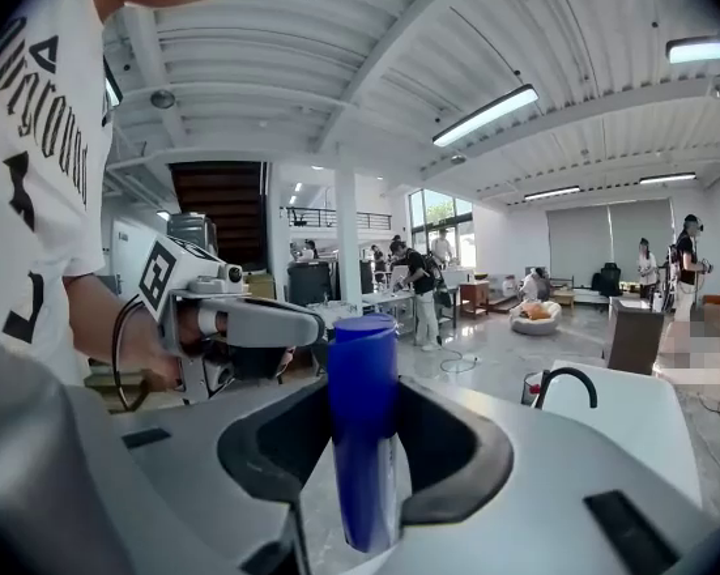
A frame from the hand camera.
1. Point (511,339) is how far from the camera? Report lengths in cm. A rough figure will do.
~259 cm
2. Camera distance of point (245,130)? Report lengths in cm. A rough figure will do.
~177 cm
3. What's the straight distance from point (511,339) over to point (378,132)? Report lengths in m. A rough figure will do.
~3.58 m
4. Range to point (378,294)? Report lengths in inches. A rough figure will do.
~115 in
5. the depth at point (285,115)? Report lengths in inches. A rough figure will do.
~66 in
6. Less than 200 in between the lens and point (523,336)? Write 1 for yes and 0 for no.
1
